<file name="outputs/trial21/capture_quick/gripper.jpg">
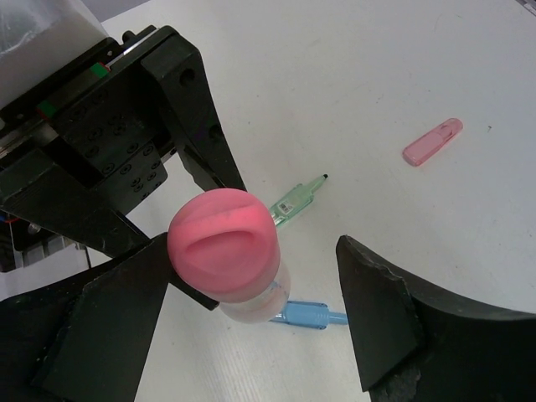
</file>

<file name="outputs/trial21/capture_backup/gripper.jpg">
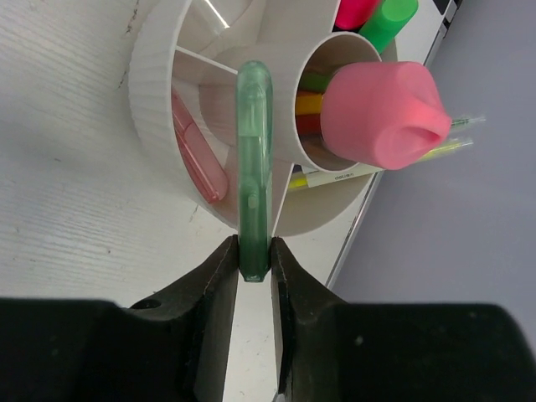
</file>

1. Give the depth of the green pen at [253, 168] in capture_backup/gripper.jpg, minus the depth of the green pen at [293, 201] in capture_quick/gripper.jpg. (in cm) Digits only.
-28.2
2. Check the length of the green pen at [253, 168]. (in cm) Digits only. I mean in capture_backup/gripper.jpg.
8.2
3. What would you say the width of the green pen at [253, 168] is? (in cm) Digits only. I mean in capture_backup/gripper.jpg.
1.2
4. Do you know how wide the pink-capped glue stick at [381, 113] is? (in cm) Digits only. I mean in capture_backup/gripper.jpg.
4.9
